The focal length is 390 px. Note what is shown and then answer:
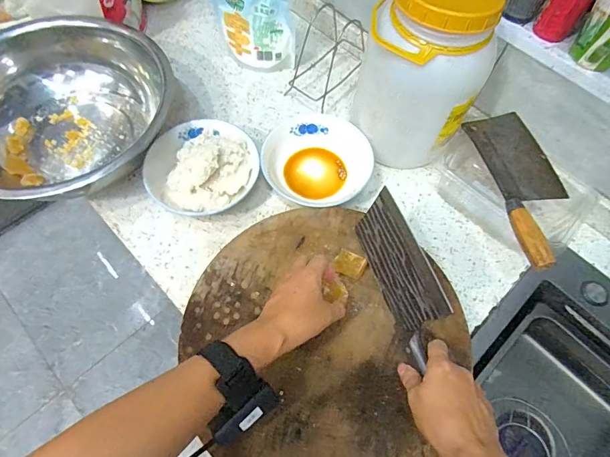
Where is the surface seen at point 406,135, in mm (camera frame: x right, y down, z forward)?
(156, -144, 607)

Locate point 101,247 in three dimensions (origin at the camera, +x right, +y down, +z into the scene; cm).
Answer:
(-74.8, 7.0, 144.9)

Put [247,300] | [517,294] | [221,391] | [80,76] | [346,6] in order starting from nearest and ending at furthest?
[221,391], [247,300], [517,294], [80,76], [346,6]

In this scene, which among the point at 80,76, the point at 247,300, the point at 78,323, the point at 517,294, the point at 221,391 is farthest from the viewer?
the point at 78,323

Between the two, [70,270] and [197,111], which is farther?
[70,270]

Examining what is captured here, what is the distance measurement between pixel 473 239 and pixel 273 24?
50.4 cm

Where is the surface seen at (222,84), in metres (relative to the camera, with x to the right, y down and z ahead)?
(-0.160, -0.279, 0.765)

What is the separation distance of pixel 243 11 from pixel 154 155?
30.1cm

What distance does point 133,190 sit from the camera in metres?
0.647

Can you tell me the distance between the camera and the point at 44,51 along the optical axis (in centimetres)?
66.6

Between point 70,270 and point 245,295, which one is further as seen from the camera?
point 70,270

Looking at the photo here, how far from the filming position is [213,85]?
0.762 m

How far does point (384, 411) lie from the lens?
46.7 cm

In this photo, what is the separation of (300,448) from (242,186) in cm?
37.6

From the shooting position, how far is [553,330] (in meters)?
0.706

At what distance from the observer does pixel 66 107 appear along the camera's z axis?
2.355 ft

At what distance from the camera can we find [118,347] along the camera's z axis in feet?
4.260

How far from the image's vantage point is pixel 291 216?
0.585 metres

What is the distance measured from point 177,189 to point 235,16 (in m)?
0.342

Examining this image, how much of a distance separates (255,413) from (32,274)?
1.350m

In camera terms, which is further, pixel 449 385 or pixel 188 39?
pixel 188 39

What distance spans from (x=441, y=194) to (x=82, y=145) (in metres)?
0.617

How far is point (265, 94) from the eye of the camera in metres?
0.759
